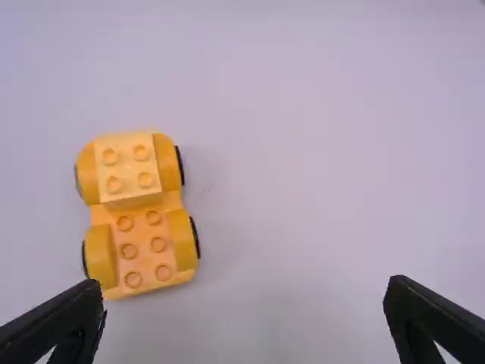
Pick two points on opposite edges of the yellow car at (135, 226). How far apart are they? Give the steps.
Actual size ≈ 8.8 cm
Edge pixels: (115, 134), (149, 290)
Size in the image = sqrt((149 - 115)^2 + (290 - 134)^2) = 160 px
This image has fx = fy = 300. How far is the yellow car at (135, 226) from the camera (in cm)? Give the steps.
Distance = focal length * actual size / size in the image = 300 * 8.8 / 160 = 16.5 cm
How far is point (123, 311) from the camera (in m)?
0.171
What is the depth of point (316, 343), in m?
0.185
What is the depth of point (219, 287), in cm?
18.5
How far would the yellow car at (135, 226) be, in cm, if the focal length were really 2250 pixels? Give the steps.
Distance = focal length * actual size / size in the image = 2250 * 8.8 / 160 = 123.8 cm
